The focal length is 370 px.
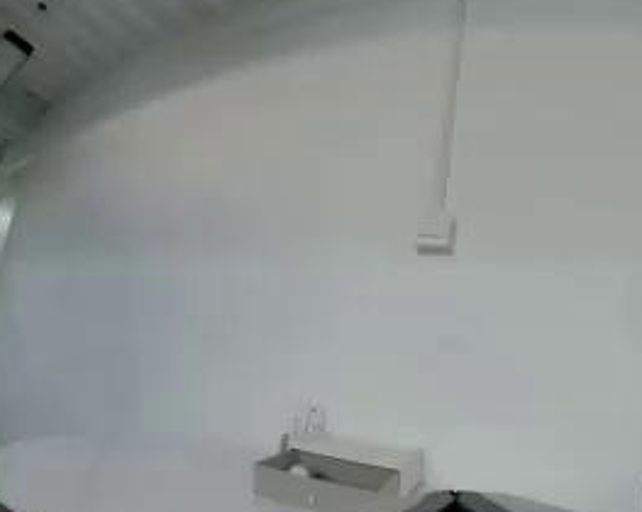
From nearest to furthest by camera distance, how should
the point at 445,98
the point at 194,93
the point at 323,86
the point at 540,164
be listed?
the point at 540,164
the point at 445,98
the point at 323,86
the point at 194,93

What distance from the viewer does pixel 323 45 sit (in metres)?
1.330

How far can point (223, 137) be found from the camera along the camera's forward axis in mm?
1397

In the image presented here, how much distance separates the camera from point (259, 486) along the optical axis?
600mm

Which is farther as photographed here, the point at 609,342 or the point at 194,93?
the point at 194,93

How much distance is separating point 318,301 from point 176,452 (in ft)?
1.708

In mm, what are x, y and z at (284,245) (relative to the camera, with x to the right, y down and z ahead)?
(-102, -31, 1075)

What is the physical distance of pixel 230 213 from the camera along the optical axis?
1.233 meters

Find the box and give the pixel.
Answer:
(330, 474)

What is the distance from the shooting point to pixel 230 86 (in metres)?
1.507

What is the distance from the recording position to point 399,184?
3.128 ft

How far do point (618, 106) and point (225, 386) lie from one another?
130.0cm

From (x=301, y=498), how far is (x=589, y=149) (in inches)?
38.35

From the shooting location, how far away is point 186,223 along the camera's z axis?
4.378 ft

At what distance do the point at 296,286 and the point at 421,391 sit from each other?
1.423 feet

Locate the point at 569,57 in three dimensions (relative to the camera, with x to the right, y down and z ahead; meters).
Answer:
(0.645, -0.602, 0.838)

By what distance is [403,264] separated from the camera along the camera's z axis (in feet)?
2.853

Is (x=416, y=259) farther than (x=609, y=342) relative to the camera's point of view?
Yes
